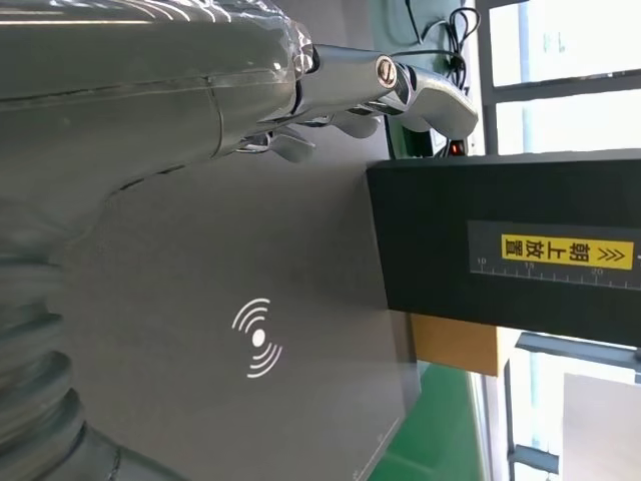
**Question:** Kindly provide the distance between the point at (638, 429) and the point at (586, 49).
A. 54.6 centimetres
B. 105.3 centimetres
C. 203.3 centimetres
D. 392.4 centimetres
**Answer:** C. 203.3 centimetres

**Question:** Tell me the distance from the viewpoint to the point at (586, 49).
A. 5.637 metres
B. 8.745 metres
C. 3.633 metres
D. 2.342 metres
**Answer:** D. 2.342 metres

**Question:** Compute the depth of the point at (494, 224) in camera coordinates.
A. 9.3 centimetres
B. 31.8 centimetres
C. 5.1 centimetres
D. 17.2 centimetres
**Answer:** B. 31.8 centimetres

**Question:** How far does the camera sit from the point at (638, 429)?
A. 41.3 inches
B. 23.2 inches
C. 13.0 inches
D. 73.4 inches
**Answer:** D. 73.4 inches

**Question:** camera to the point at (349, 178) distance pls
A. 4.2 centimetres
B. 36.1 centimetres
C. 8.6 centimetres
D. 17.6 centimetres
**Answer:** B. 36.1 centimetres

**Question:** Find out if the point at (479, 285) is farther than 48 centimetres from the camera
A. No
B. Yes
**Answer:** A. No

